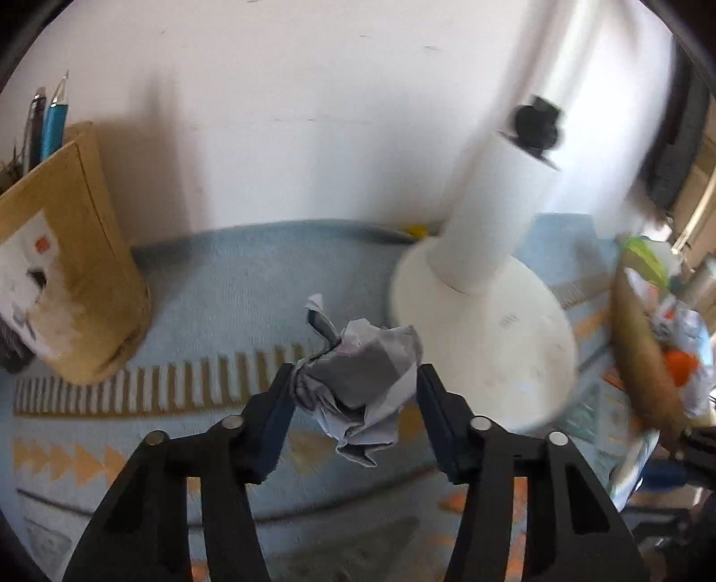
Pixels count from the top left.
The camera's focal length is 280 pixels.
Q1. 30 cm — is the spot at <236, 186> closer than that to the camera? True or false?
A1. true

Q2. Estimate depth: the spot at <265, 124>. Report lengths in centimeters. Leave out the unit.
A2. 12.8

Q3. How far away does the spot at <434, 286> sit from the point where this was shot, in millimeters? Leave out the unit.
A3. 164

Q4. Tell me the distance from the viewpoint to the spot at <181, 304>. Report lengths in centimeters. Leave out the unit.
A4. 13.9

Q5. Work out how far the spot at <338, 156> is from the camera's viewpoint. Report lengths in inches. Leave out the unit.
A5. 6.3

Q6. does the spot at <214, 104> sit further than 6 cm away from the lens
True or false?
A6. true

